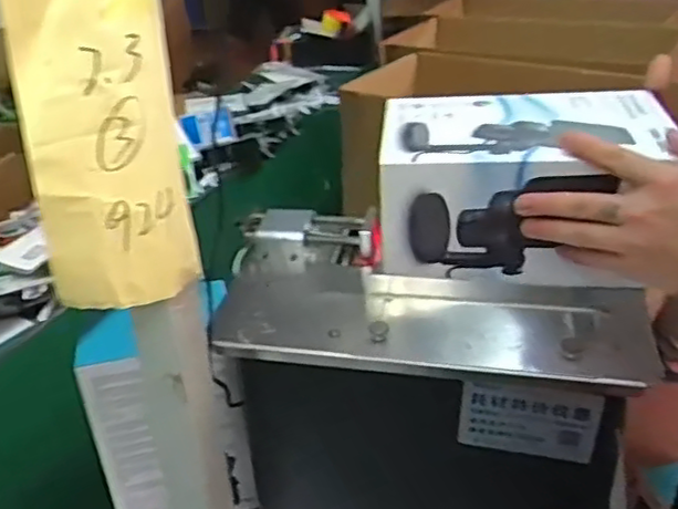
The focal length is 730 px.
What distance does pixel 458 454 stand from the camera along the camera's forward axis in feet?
2.161

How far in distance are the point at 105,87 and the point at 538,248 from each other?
0.358m

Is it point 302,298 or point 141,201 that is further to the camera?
point 302,298

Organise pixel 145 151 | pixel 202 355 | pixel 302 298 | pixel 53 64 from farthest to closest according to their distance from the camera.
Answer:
pixel 302 298, pixel 202 355, pixel 145 151, pixel 53 64

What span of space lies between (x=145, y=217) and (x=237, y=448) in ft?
1.203

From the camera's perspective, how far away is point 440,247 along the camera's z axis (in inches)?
24.27

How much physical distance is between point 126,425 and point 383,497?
0.262 meters

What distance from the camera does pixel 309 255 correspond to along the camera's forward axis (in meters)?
0.690

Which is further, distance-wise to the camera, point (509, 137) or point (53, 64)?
point (509, 137)

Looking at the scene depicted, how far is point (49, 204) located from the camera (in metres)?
0.427

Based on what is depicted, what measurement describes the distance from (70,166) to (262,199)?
141.2cm

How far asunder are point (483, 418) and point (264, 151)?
1.315 m

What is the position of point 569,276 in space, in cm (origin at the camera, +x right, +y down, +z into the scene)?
(18.7, 1.8, 61.1)

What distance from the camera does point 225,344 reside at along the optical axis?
1.920ft

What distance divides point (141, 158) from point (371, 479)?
418mm

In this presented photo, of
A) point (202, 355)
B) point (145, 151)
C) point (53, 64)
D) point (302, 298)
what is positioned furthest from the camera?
point (302, 298)

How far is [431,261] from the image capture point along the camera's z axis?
627 millimetres

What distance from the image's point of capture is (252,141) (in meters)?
1.810

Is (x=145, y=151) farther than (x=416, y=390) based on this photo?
No

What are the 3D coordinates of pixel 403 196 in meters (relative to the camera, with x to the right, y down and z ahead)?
(0.051, -0.047, 0.594)

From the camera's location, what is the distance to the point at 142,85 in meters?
0.438

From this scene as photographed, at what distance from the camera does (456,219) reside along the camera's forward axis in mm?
599

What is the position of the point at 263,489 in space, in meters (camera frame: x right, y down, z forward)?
(-0.079, 0.247, 0.765)
